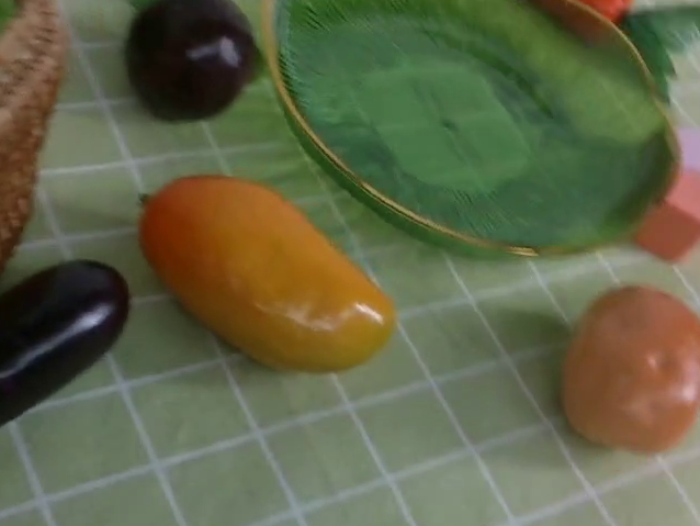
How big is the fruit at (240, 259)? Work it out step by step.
Physical size ≈ 10.7 cm
Edge pixels: (166, 186), (351, 367)
Size in pixels = √((351 − 166)² + (367 − 186)²) = 259 px
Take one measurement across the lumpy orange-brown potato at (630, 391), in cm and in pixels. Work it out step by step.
Physical size ≈ 7.4 cm
Edge pixels: (610, 446), (668, 294)
Size in pixels = √((668 − 610)² + (446 − 294)²) = 163 px
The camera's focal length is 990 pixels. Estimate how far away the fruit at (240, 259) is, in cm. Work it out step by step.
Distance from the camera = focal length × physical size / size in pixels = 990 × 10.7 / 259 = 40.9 cm
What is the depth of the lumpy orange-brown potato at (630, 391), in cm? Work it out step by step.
Distance from the camera = focal length × physical size / size in pixels = 990 × 7.4 / 163 = 44.9 cm
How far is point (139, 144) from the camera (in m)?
0.464
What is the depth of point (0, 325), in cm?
36.2
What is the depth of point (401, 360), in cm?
45.6
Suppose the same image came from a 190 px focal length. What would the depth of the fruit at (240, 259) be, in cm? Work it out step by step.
Distance from the camera = focal length × physical size / size in pixels = 190 × 10.7 / 259 = 7.8 cm
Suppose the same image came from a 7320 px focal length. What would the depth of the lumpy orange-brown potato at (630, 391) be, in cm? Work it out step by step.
Distance from the camera = focal length × physical size / size in pixels = 7320 × 7.4 / 163 = 332.3 cm
